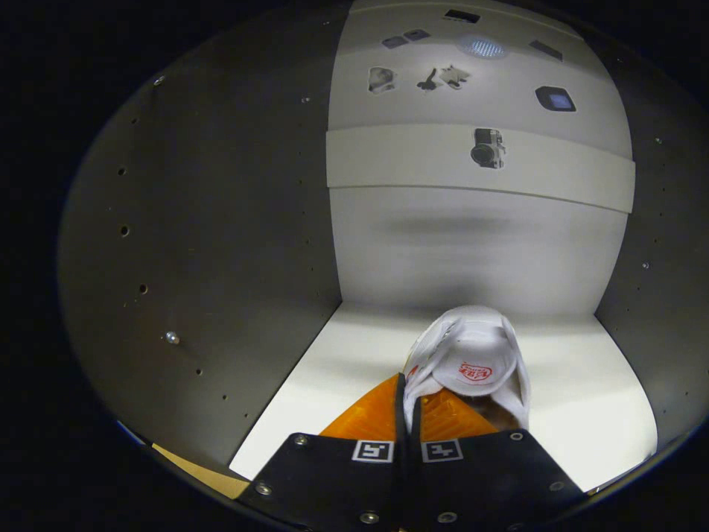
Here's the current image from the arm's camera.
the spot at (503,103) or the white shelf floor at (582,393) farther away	The spot at (503,103).
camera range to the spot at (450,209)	20.9cm.
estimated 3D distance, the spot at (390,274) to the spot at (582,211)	22.1cm.
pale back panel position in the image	(477,243)
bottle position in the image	Bottle not found.
